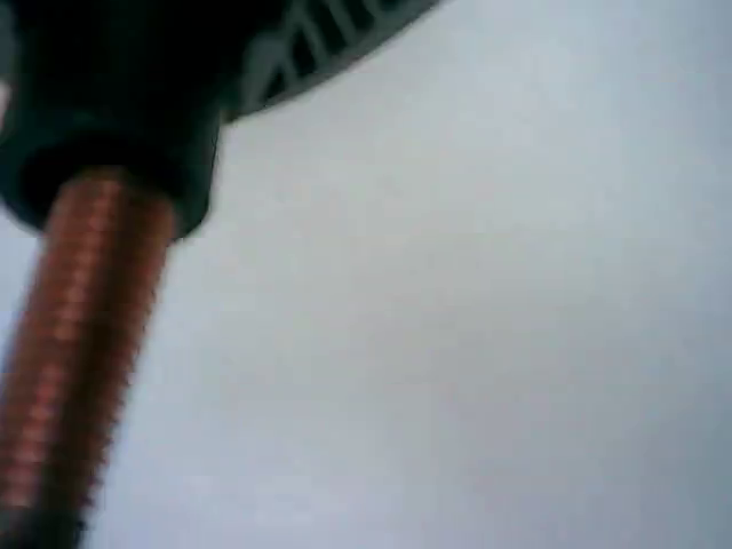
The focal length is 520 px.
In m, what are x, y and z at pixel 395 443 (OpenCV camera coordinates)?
(0.016, 0.080, 0.235)

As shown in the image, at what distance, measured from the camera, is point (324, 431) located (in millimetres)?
235

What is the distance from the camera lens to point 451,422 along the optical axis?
0.245 m

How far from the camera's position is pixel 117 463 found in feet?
0.697

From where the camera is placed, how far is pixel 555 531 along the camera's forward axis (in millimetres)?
216

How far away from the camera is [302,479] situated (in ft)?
0.718

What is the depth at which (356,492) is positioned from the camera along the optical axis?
8.59 inches

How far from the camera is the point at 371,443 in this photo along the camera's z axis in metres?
0.233

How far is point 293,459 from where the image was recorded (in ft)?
0.735

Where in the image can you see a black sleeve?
[109, 126]

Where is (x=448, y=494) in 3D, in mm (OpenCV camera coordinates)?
(38, 97, 222)
